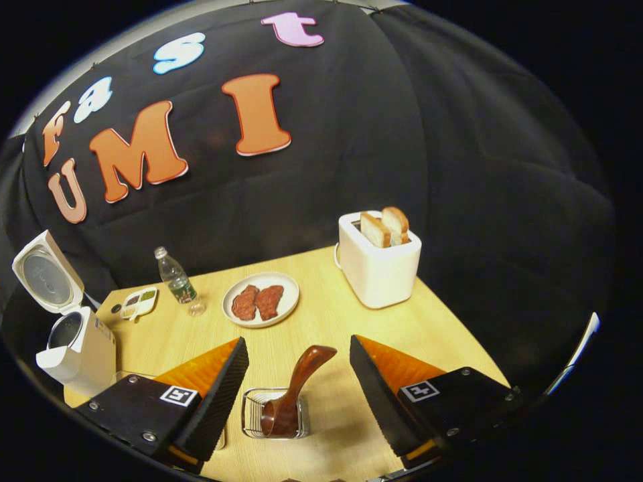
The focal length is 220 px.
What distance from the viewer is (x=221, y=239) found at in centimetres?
67.8

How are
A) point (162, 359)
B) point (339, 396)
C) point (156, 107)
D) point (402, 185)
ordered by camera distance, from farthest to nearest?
point (402, 185) > point (156, 107) > point (162, 359) > point (339, 396)

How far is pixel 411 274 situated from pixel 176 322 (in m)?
0.62

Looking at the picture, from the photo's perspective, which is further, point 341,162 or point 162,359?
point 341,162

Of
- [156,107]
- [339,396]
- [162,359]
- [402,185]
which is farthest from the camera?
[402,185]

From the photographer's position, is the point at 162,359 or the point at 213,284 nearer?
the point at 162,359

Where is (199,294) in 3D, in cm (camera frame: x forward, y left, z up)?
(59.2, 38.6, -19.5)

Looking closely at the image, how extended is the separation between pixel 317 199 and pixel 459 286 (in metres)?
0.69

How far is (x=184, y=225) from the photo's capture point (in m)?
0.62

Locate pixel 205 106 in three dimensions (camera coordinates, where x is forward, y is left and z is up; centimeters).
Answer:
(45.6, 32.7, 46.7)

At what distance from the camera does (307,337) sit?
1.334 feet

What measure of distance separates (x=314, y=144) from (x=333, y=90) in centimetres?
23.3

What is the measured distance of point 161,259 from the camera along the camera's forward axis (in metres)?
0.41

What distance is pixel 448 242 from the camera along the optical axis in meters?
0.74

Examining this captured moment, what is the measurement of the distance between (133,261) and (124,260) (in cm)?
5.0

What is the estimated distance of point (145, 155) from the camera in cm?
45.7

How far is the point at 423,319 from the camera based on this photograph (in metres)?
0.40

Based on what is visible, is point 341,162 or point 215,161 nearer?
point 215,161

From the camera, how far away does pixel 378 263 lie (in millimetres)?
390

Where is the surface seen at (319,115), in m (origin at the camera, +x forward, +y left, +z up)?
(0.566, -0.009, 0.443)

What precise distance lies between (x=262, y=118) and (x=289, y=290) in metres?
0.57

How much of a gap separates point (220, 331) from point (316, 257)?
403mm

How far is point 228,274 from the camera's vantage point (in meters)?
0.69
